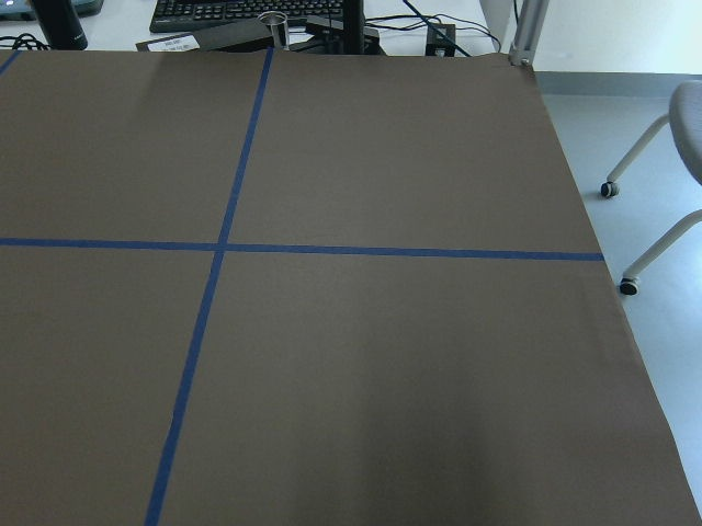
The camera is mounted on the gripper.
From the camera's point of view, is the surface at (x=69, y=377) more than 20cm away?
Yes

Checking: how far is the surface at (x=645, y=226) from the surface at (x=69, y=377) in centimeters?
166.2cm

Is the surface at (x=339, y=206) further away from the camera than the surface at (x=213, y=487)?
Yes

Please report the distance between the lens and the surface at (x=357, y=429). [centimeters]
41.7cm

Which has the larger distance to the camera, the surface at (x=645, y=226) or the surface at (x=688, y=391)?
The surface at (x=645, y=226)

